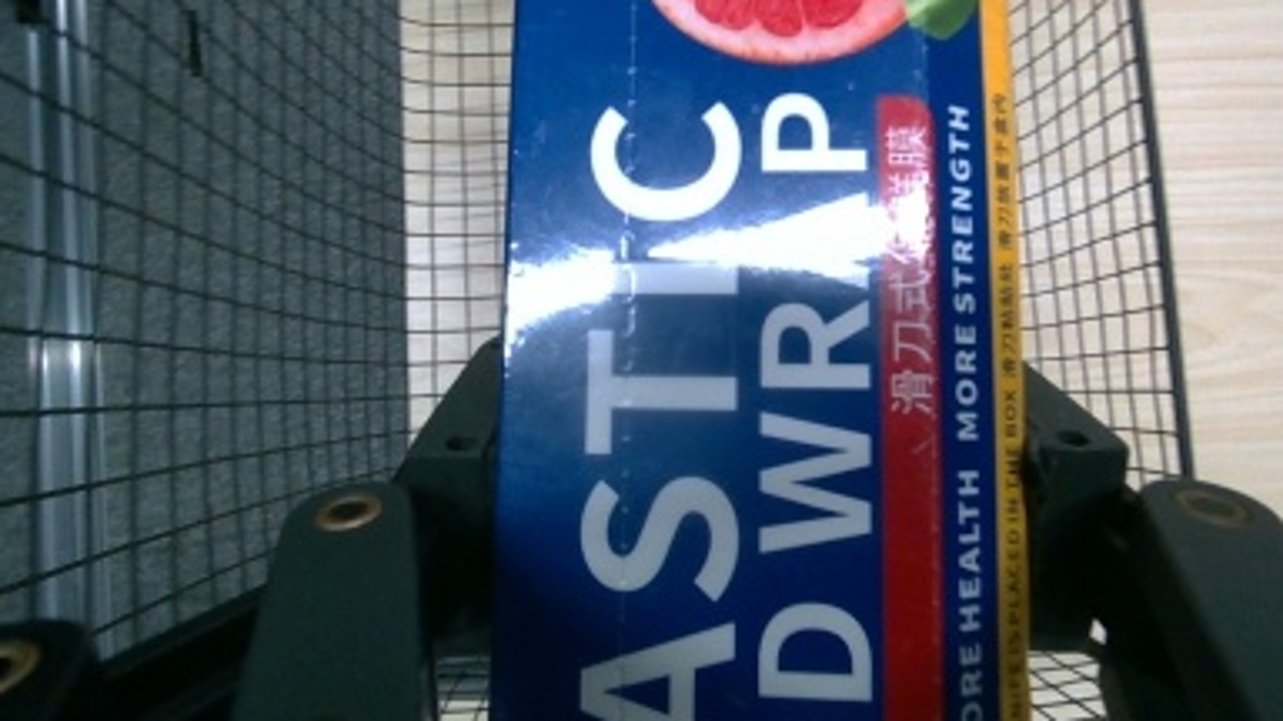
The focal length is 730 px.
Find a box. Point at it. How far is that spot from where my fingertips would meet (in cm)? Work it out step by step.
Where the fingertips would meet: pixel (727, 379), depth ≈ 11.4 cm
Box: pixel (760, 565), depth ≈ 5.6 cm
Forward = object depth - fingertip depth = 5.6 - 11.4 = -5.8 cm
Right of the fingertips ≈ -0.2 cm
Down from the fingertips ≈ 1.1 cm
Distance = √(forward² + right² + down²) = √((-5.8)² + (-0.2)² + 1.1²) = 5.9 cm
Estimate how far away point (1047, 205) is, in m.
0.334
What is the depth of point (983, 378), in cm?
5.8
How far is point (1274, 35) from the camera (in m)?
0.344
